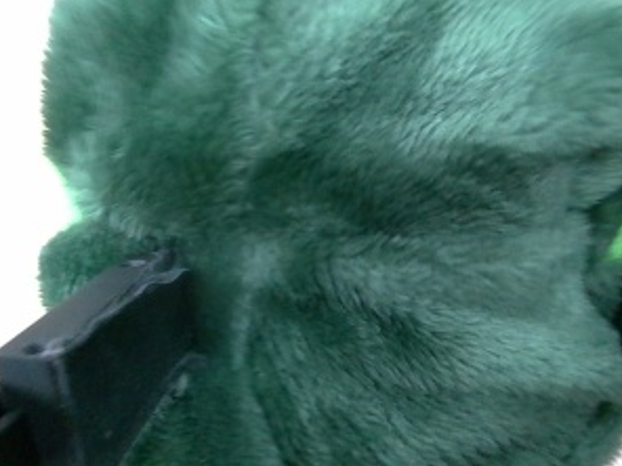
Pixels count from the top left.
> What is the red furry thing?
The furry thing is green, not red, and looks like soft plush material.
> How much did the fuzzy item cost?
Can't tell from the photo.
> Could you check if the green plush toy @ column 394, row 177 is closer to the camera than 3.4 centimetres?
no
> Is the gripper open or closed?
Can't tell from this view.
